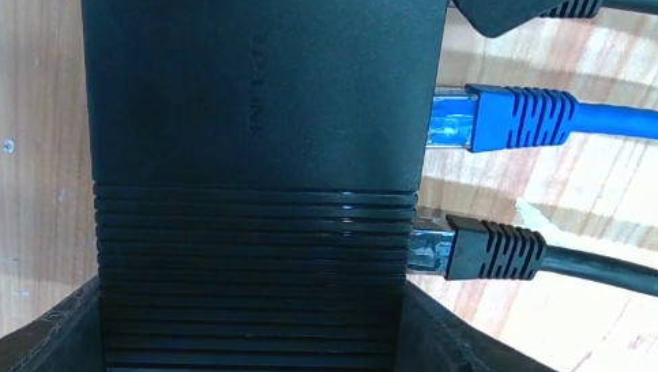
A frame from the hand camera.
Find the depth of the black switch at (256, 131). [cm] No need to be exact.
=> 11 centimetres
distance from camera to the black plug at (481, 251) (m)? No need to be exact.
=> 0.14 metres
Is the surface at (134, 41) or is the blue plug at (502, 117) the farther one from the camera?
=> The blue plug at (502, 117)
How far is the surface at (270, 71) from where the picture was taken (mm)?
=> 108 millimetres
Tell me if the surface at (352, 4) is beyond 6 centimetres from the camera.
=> Yes
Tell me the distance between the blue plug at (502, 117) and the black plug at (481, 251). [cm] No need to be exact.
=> 3 centimetres
